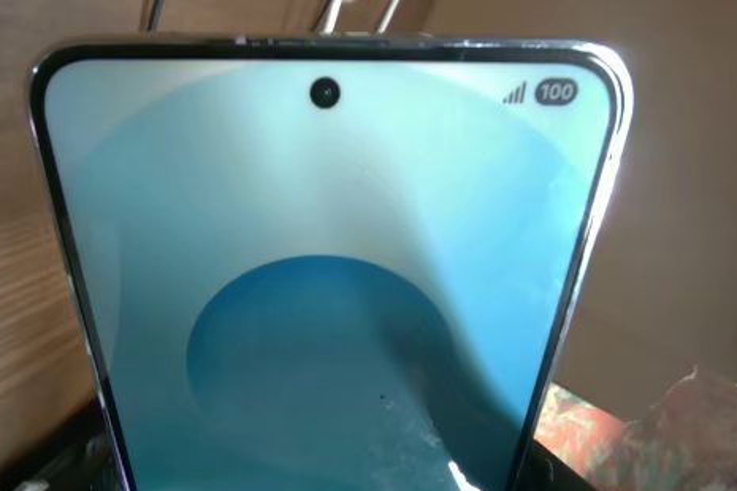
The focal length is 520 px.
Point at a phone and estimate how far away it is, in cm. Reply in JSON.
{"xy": [328, 195], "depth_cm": 7.1}
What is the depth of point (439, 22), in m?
0.75
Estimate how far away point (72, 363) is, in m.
0.37
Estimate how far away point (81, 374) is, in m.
0.39
